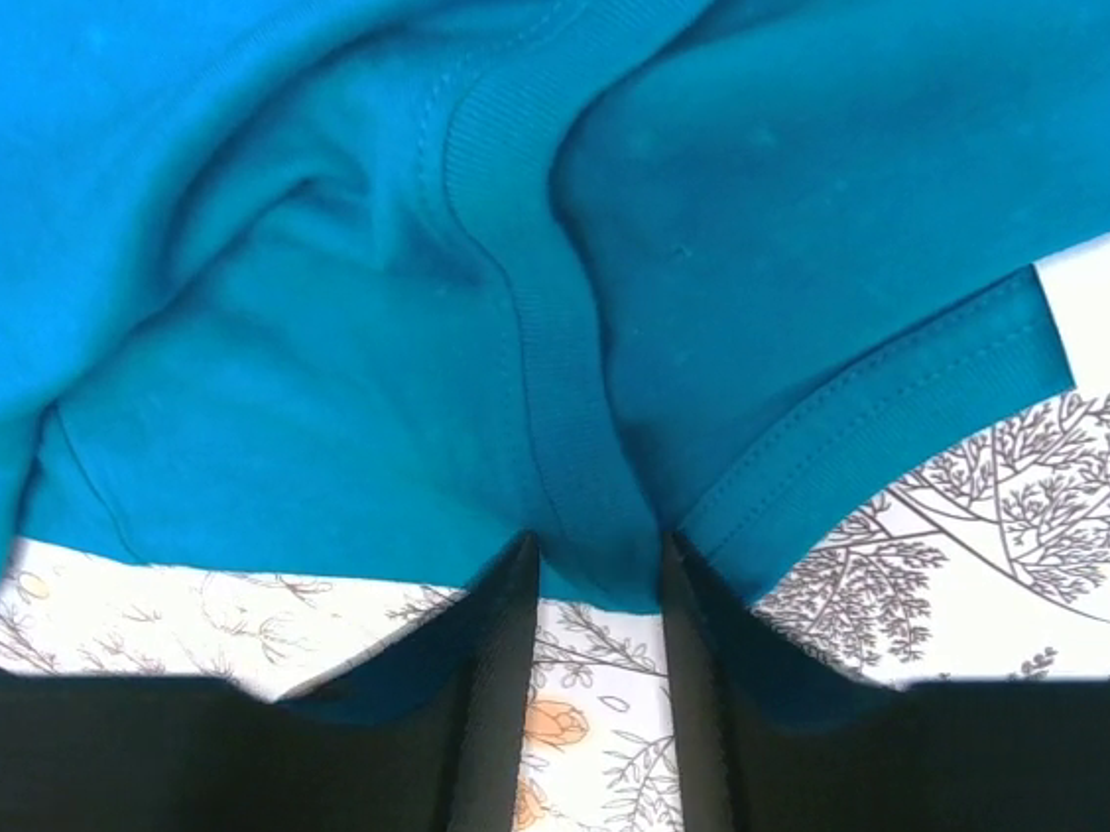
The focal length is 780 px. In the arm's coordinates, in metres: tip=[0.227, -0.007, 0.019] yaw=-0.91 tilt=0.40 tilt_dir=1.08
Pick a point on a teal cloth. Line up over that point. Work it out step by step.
Teal cloth: at (382, 270)
Going straight down, the gripper lands at: (601, 533)
Error right in the image ≈ -0.038 m
Error up in the image ≈ 0.050 m
Image right, in the arm's axes = (cos(yaw), sin(yaw)) = (cos(-0.91), sin(-0.91)) = (0.614, -0.790)
Image up, in the arm's axes = (-sin(yaw), cos(yaw)) = (0.790, 0.614)
Move = error right × image right + error up × image up = -0.038 × (0.614, -0.790) + 0.050 × (0.790, 0.614) = (0.016, 0.061) m
New position = tip + move = (0.227, -0.007) + (0.016, 0.061) = (0.243, 0.054) m
Length of the move = √(0.016² + 0.061²) = 0.063 m
Lined up before moving (within 0.02 m)? 0.063 ≥ 0.02, so no
